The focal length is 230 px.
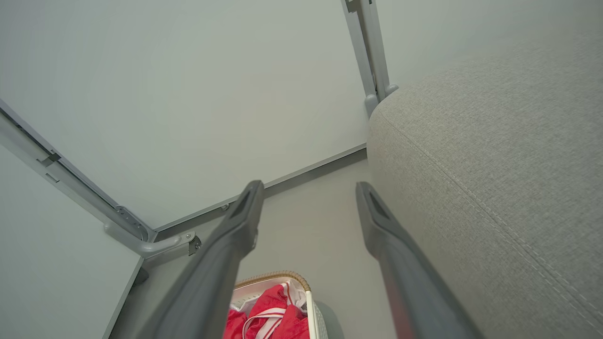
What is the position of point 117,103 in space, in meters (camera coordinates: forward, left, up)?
(0.641, 0.520, 0.183)

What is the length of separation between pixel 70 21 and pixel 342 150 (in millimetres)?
811

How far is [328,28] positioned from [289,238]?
0.603 m

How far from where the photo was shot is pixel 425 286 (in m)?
0.062

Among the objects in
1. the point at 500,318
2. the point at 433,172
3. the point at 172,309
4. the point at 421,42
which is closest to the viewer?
the point at 172,309

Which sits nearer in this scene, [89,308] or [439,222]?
[439,222]

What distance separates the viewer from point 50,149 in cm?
68.3

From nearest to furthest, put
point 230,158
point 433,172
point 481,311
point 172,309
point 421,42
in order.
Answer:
1. point 172,309
2. point 481,311
3. point 433,172
4. point 421,42
5. point 230,158

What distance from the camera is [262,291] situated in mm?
481

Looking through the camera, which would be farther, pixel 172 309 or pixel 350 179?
pixel 350 179

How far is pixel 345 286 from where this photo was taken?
21.13 inches

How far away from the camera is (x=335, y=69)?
0.660m

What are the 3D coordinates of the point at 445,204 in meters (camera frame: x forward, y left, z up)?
(0.259, -0.164, -0.041)

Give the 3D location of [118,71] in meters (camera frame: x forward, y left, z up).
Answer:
(0.598, 0.486, 0.257)

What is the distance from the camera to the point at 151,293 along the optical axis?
2.512 feet

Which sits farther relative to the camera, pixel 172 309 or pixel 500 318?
pixel 500 318

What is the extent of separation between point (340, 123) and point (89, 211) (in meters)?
0.831

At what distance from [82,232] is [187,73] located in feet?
1.821

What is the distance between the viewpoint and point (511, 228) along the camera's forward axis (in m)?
0.194

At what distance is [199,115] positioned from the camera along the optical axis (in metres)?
0.689

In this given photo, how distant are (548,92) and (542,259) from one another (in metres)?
0.197

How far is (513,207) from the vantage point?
7.83 inches

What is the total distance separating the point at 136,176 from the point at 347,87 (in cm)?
75.5
